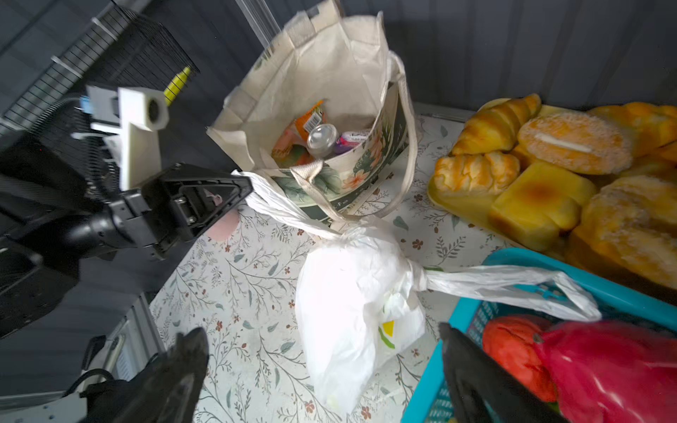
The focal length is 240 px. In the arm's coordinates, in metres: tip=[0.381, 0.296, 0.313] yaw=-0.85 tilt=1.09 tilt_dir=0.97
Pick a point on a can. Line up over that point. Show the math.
Can: at (323, 137)
Where the gripper would land: (415, 358)
Error right in the picture ≈ -0.068 m
Error up in the picture ≈ 0.283 m
Picture right, in the arm's axes = (cos(yaw), sin(yaw)) = (cos(-0.85), sin(-0.85)) = (0.660, -0.751)
Picture up, in the arm's axes = (-sin(yaw), cos(yaw)) = (0.751, 0.660)
Move = error right * picture right + error up * picture up = -0.068 * (0.660, -0.751) + 0.283 * (0.751, 0.660) = (0.168, 0.238) m
Goal = tip + move = (0.381, 0.296) + (0.168, 0.238) = (0.549, 0.534) m
Distance to move = sqrt(0.168^2 + 0.238^2) = 0.291 m
Lined up already (within 0.02 m)? 0.291 >= 0.02, so no
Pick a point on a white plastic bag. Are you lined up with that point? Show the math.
White plastic bag: at (358, 284)
Where the gripper would land: (415, 358)
Error right in the picture ≈ -0.015 m
Error up in the picture ≈ 0.049 m
Picture right, in the arm's axes = (cos(yaw), sin(yaw)) = (cos(-0.85), sin(-0.85)) = (0.660, -0.751)
Picture up, in the arm's axes = (-sin(yaw), cos(yaw)) = (0.751, 0.660)
Move = error right * picture right + error up * picture up = -0.015 * (0.660, -0.751) + 0.049 * (0.751, 0.660) = (0.027, 0.044) m
Goal = tip + move = (0.381, 0.296) + (0.027, 0.044) = (0.408, 0.340) m
Distance to move = sqrt(0.027^2 + 0.044^2) = 0.052 m
Lined up (within 0.02 m)? 0.052 >= 0.02, so no
